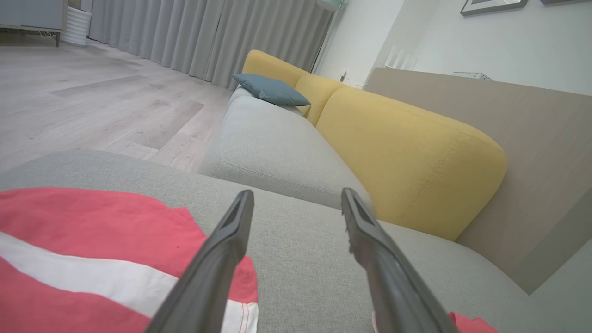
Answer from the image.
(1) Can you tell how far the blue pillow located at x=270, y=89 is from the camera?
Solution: 162.1 centimetres
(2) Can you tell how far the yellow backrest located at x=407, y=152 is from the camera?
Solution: 75.3 centimetres
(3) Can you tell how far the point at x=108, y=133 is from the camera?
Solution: 110.5 centimetres
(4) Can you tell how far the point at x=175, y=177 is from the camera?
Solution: 39.4 centimetres
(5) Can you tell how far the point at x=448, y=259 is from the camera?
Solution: 49.9 centimetres
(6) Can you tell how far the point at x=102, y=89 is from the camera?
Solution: 154.0 centimetres
